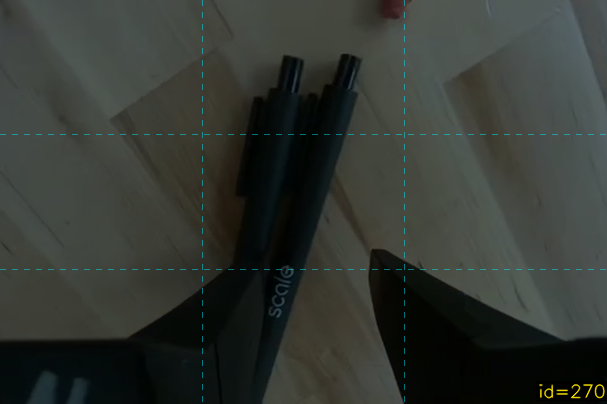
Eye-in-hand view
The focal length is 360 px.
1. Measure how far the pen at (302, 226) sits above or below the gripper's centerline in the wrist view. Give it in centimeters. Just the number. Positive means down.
-1.1
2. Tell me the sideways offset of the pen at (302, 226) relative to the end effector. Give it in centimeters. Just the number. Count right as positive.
-0.5
